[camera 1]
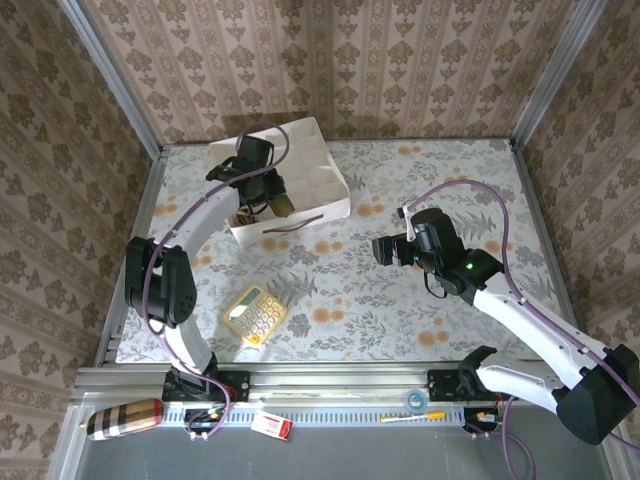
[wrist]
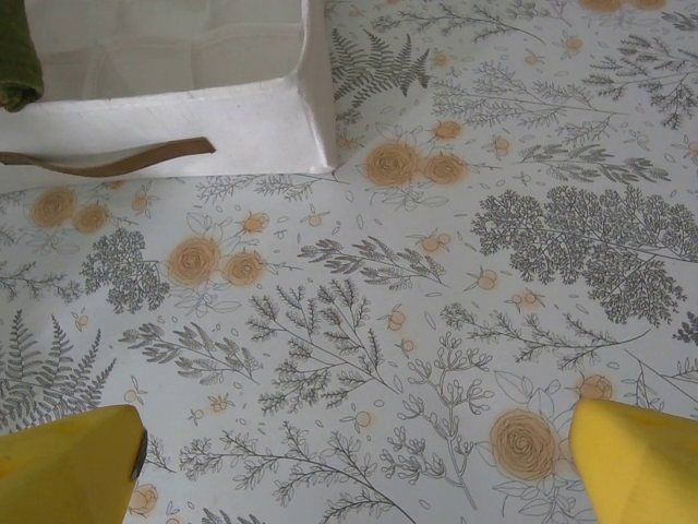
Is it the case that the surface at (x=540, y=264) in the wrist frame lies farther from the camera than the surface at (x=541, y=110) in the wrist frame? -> no
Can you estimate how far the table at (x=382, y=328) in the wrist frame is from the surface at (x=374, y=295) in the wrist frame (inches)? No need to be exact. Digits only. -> 1
